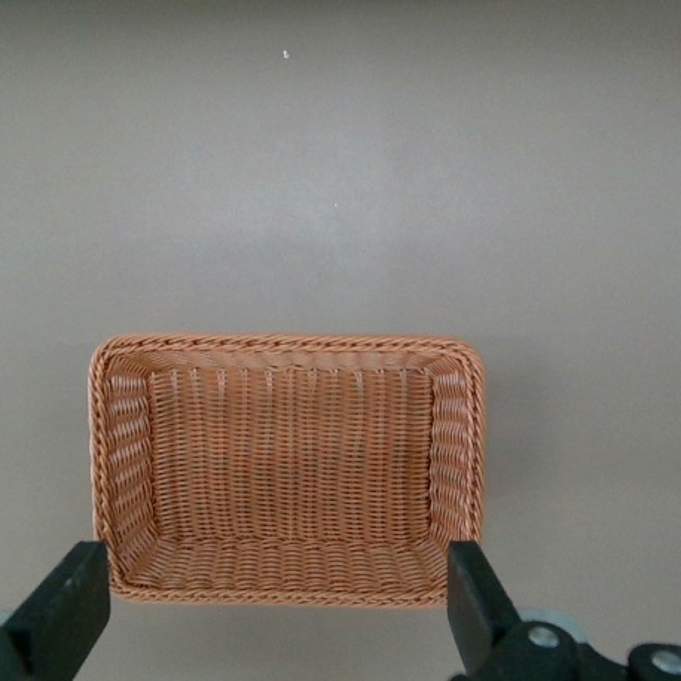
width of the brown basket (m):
0.237
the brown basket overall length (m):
0.341
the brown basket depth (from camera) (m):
0.560
